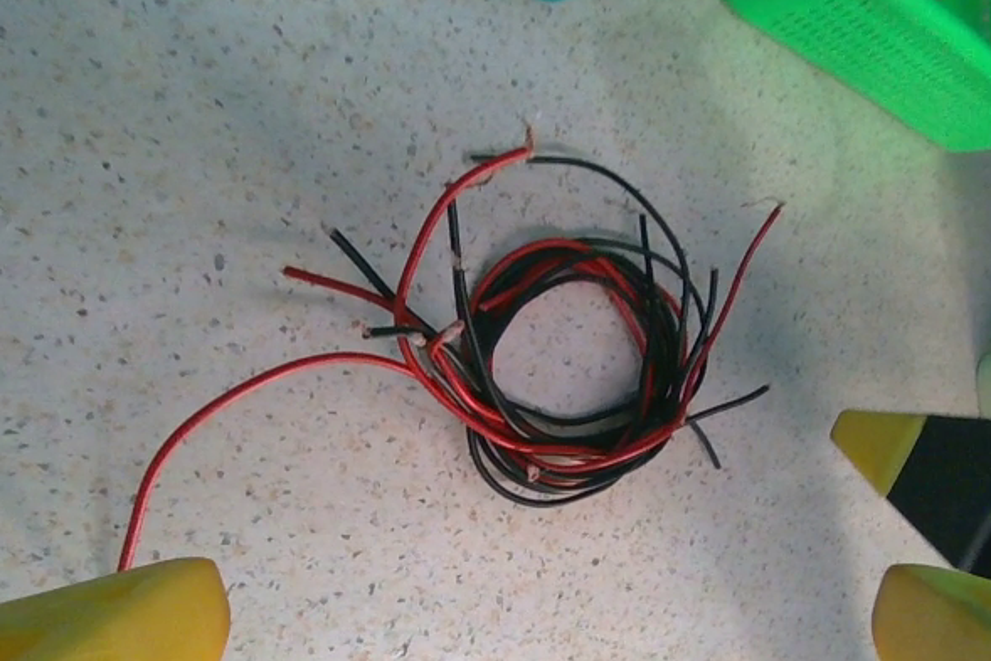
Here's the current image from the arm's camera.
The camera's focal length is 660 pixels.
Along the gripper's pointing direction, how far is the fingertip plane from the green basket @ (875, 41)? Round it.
About 33 cm.
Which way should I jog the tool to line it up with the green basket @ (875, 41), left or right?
Right.
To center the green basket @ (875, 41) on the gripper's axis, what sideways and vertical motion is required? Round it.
Right by 18 cm; up by 7 cm.
